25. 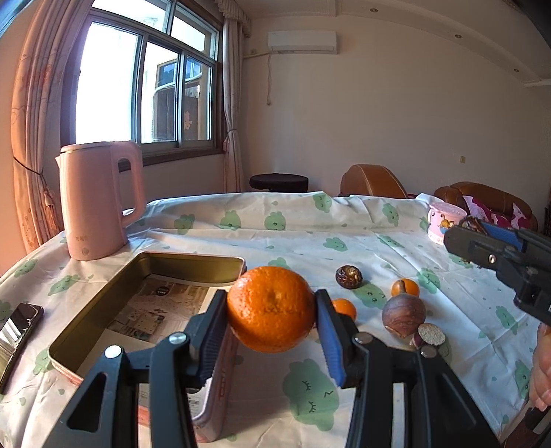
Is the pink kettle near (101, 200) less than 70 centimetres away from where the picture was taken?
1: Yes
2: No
1: Yes
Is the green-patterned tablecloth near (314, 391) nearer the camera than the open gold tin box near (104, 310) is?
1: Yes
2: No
1: Yes
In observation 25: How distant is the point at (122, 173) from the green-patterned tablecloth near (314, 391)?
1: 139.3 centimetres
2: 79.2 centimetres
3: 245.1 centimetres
1: 139.3 centimetres
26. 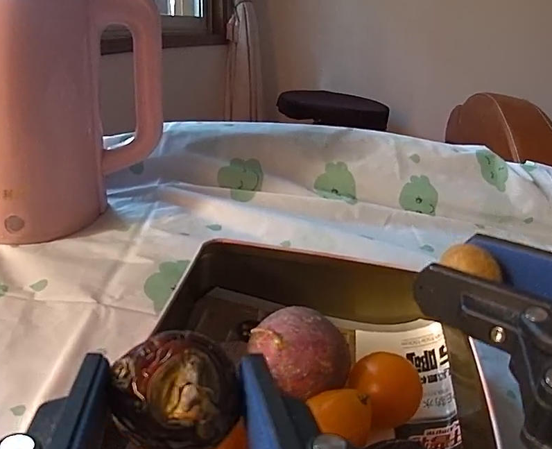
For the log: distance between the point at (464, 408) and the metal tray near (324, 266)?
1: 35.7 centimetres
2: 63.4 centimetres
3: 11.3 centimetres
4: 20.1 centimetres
3: 11.3 centimetres
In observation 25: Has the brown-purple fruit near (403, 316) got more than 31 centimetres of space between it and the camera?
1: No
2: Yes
1: No
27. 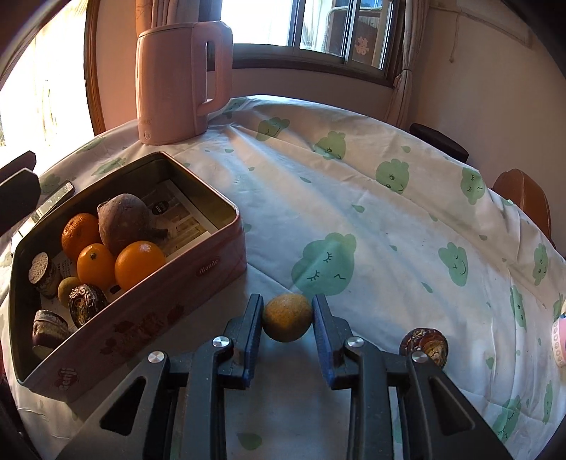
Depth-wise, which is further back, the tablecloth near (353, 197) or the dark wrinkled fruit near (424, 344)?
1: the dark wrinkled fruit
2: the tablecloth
2: the tablecloth
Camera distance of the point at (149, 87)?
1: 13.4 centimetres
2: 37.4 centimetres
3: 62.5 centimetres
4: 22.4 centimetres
4: 22.4 centimetres
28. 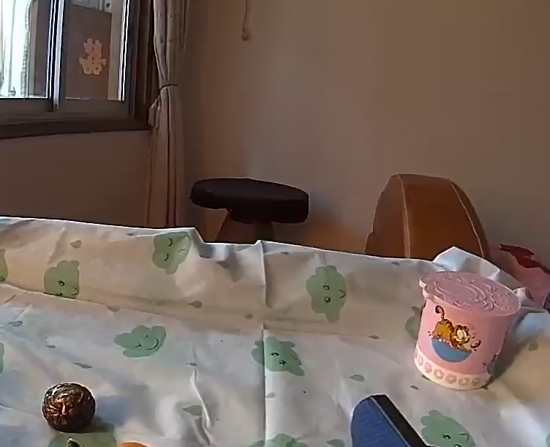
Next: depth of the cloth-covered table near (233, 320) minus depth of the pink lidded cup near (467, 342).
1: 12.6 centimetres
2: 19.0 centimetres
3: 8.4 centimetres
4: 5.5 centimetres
3: 8.4 centimetres
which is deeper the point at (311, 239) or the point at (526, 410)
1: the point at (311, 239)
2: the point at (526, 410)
1: the point at (311, 239)
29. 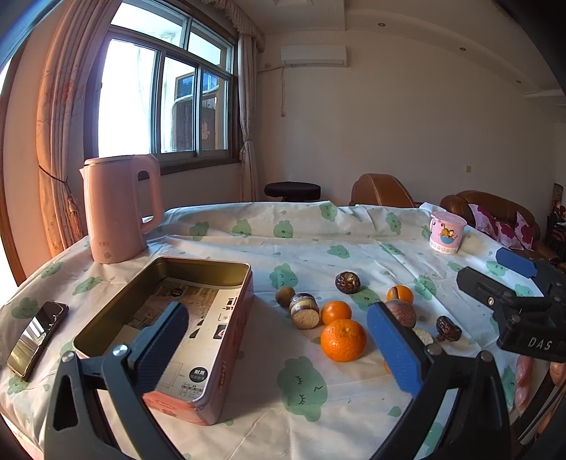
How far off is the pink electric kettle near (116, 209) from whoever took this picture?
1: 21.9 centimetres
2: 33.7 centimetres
2: 33.7 centimetres
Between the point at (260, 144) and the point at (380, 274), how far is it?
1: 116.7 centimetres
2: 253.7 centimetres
2: 253.7 centimetres
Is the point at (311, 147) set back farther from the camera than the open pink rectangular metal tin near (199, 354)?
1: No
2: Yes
2: Yes
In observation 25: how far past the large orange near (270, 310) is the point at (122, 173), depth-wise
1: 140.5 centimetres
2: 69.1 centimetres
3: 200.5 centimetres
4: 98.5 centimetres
4: 98.5 centimetres
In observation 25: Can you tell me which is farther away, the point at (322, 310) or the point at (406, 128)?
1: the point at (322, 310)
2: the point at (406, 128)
2: the point at (406, 128)
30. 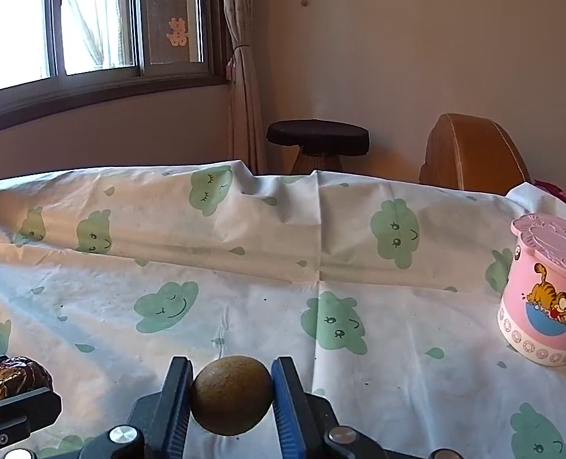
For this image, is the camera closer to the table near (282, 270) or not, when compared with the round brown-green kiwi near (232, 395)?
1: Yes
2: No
2: No
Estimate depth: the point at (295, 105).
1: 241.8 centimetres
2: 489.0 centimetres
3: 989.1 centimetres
1: 241.8 centimetres
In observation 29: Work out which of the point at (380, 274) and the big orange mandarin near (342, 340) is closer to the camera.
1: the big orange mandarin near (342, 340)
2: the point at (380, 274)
1: the big orange mandarin near (342, 340)
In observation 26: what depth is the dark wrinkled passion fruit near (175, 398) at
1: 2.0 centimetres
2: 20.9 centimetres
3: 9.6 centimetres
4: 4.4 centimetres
3: 9.6 centimetres
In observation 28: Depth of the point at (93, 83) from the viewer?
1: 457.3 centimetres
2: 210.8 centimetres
2: 210.8 centimetres
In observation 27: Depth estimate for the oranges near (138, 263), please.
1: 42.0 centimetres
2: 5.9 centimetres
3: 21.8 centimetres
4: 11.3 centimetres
4: 11.3 centimetres
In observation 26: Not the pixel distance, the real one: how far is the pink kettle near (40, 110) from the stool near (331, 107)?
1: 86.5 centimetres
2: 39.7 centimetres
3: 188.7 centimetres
3: 188.7 centimetres
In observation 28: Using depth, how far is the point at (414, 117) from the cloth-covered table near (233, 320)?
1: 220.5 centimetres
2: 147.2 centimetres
1: 220.5 centimetres
